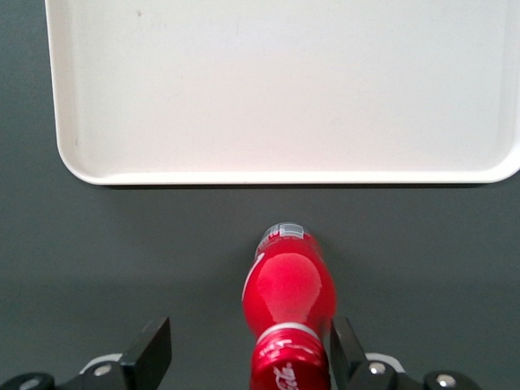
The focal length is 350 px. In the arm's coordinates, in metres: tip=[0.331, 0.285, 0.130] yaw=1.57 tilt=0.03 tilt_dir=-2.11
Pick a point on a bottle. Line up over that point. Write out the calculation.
Bottle: pixel (290, 295)
Where the gripper would land: (248, 318)
Gap right in the picture ≈ 0.020 m
Gap up in the picture ≈ 0.012 m
Picture right, in the arm's axes = (cos(yaw), sin(yaw)) = (cos(1.57), sin(1.57)) = (0.001, 1.000)
Picture up, in the arm's axes = (-sin(yaw), cos(yaw)) = (-1.000, 0.001)
Move = gap right * picture right + gap up * picture up = 0.020 * (0.001, 1.000) + 0.012 * (-1.000, 0.001) = (-0.012, 0.020) m
New position = tip + move = (0.331, 0.285) + (-0.012, 0.020) = (0.319, 0.305) m
Distance to move = sqrt((-0.012)^2 + 0.020^2) = 0.023 m
Lined up before moving (within 0.02 m)? 0.023 >= 0.02, so no
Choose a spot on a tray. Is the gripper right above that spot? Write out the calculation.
Tray: pixel (290, 84)
Where the gripper would land: (248, 318)
Gap right in the picture ≈ 0.027 m
Gap up in the picture ≈ 0.139 m
Picture right, in the arm's axes = (cos(yaw), sin(yaw)) = (cos(1.57), sin(1.57)) = (0.001, 1.000)
Picture up, in the arm's axes = (-sin(yaw), cos(yaw)) = (-1.000, 0.001)
Move = gap right * picture right + gap up * picture up = 0.027 * (0.001, 1.000) + 0.139 * (-1.000, 0.001) = (-0.139, 0.027) m
New position = tip + move = (0.331, 0.285) + (-0.139, 0.027) = (0.192, 0.312) m
Distance to move = sqrt((-0.139)^2 + 0.027^2) = 0.142 m
Lined up (within 0.02 m)? 0.142 >= 0.02, so no
